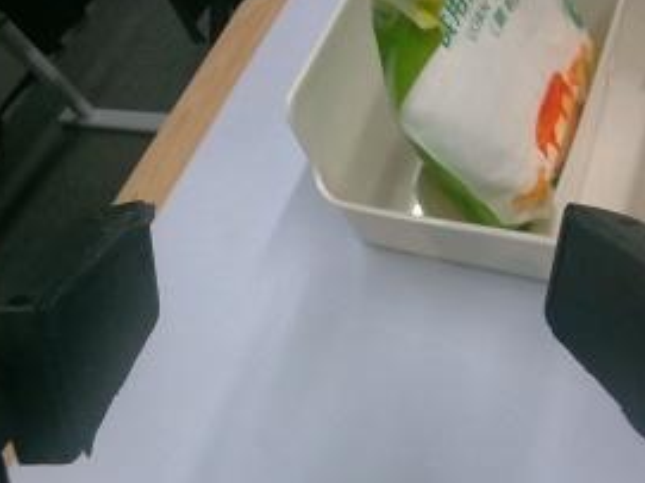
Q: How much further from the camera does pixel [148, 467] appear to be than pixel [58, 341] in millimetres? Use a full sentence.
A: Measured from the camera, pixel [148, 467] sits behind pixel [58, 341] by 193 mm.
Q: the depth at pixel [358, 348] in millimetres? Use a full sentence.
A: The camera sees pixel [358, 348] at a depth of 259 mm.
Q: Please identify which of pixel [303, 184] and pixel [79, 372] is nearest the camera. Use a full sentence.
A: Depth-wise, of pixel [303, 184] and pixel [79, 372], the nearer is pixel [79, 372].
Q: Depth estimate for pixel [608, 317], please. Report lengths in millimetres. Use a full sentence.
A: In camera coordinates, pixel [608, 317] has a depth of 88 mm.
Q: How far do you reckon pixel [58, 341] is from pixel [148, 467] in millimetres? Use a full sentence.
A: A straight line from pixel [58, 341] to pixel [148, 467] would be 226 mm long.
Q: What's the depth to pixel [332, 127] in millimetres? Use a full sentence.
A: In this image, the depth of pixel [332, 127] is roughly 262 mm.
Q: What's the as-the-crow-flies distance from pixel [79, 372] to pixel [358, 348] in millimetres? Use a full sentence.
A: Pixel [79, 372] and pixel [358, 348] are 194 mm apart.
